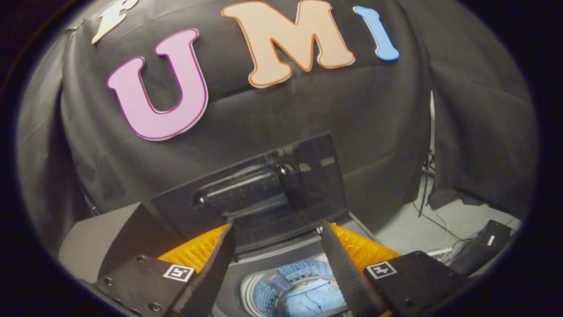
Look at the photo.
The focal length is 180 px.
In camera coordinates, the black cloth wall at [365, 117] has a depth of 19.9 in.
Measured from the camera, the spot at pixel [299, 79] is 16.5 in away.
From the camera's viewpoint, the farther of the spot at pixel [326, 99] and the spot at pixel [377, 145] is the spot at pixel [377, 145].
From the lens, the spot at pixel [193, 162] is about 17.2 in away.
Measured from the camera, the spot at pixel [263, 134] is 17.8 in away.
